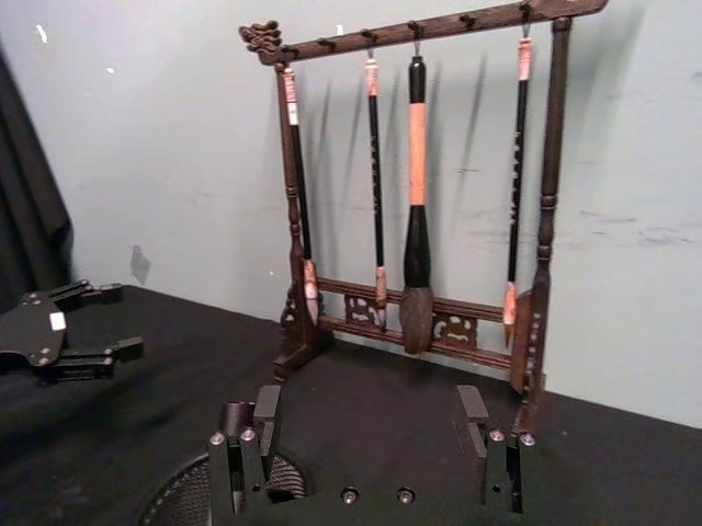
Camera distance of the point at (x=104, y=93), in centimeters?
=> 69.8
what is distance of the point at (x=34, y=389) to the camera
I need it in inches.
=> 19.5
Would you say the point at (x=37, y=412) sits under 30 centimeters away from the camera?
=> Nope.
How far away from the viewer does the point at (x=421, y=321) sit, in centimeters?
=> 38.5
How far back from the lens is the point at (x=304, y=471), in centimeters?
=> 22.4
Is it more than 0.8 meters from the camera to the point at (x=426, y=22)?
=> Nope.
